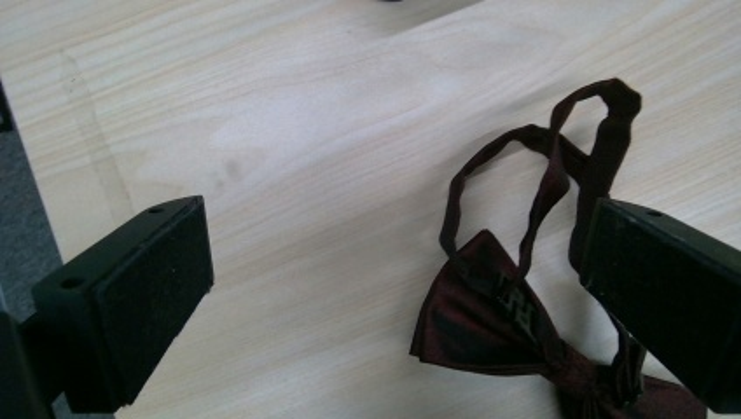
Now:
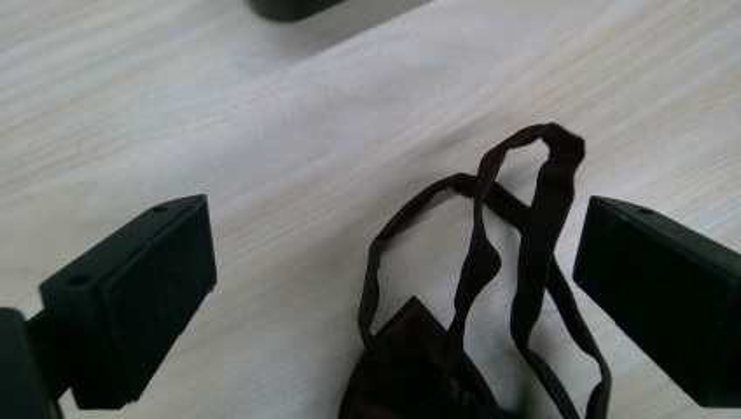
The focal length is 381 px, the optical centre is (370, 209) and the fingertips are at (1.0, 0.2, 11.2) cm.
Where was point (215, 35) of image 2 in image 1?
[333, 8]
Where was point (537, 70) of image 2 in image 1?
[596, 51]
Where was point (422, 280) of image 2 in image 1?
[492, 216]
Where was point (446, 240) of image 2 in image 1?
[513, 185]
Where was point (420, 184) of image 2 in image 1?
[495, 134]
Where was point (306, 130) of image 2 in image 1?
[401, 87]
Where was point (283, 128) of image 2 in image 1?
[382, 84]
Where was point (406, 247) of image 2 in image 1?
[479, 188]
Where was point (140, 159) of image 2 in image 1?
[264, 102]
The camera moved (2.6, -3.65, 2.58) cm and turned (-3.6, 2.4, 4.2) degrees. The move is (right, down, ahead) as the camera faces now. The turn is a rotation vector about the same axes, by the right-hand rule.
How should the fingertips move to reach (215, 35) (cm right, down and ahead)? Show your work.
Match in image 1: (333, 8)
Lens distortion: small
With the camera's turn undone = (333, 8) rotated by (3.6, -2.4, -4.2) degrees = (299, -21)
Shift in x = 299 - 215 = 84 px
Pixels from centre = 299 - 370 = -71 px
Depth = (focal length * move right - pixels from centre * move ahead) / shift = (381 * 2.6 - (-71) * 2.58) / 84 = (990.6 - (-183.18)) / 84 = 1173.78 / 84 = 14.0 cm
Right of the camera = (x - centre x) * depth / focal length = (215 - 370) * 14.0 / 381 = -5.7 cm
Down from the camera = (y - centre y) * depth / focal length = (35 - 209) * 14.0 / 381 = -6.4 cm
Offset = (right, down, depth) - fingertips = (-5.7, -6.4, 14.0) - (1.0, 0.2, 11.2) = (-6.7, -6.6, 2.8) cm
Between the fingers? no
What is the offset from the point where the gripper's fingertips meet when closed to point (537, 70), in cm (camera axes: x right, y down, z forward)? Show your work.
Match in image 1: (596, 51)
Lens distortion: small
With the camera's turn undone = (596, 51) rotated by (3.6, -2.4, -4.2) degrees = (568, 10)
Shift in y = 10 - 70 = -60 px
Pixels from centre = 10 - 209 = -199 px
Depth = (focal length * move down - pixels from centre * move ahead) / shift = (381 * (-3.65) - (-199) * 2.58) / (-60) = (-1390.65 - (-513.42)) / (-60) = -877.23 / (-60) = 14.6 cm
Right of the camera = (x - centre x) * depth / focal length = (537 - 370) * 14.6 / 381 = 6.4 cm
Down from the camera = (y - centre y) * depth / focal length = (70 - 209) * 14.6 / 381 = -5.3 cm
Offset = (right, down, depth) - fingertips = (6.4, -5.3, 14.6) - (1.0, 0.2, 11.2) = (5.4, -5.5, 3.4) cm
Between the fingers? no
